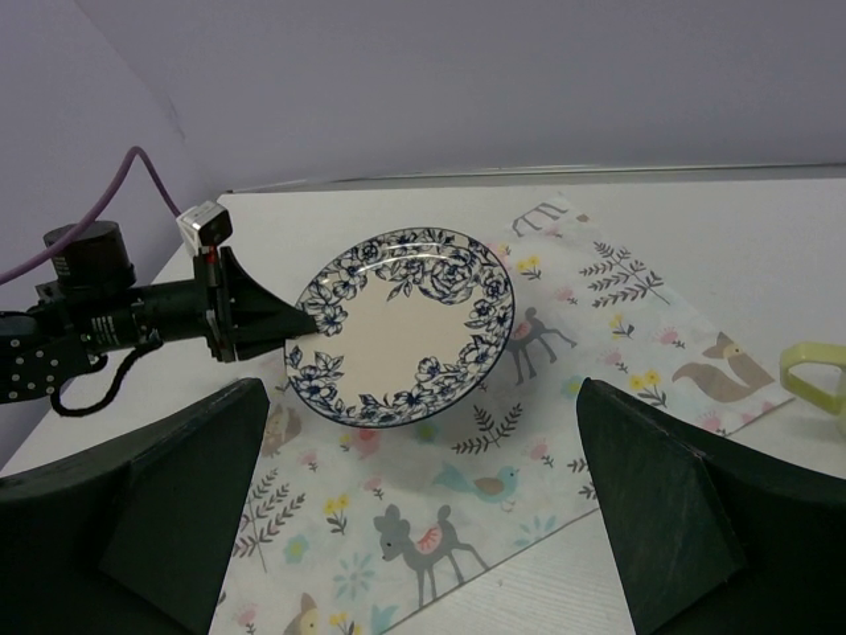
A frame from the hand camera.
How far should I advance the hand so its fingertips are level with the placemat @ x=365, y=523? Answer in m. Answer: 0.084 meters.
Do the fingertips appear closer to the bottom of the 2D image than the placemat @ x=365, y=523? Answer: No.
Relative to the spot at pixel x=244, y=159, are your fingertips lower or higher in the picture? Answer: Lower.
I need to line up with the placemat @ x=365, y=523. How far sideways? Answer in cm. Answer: Left 4.8 centimeters.
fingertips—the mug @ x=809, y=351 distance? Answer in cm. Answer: 31.3 centimeters.
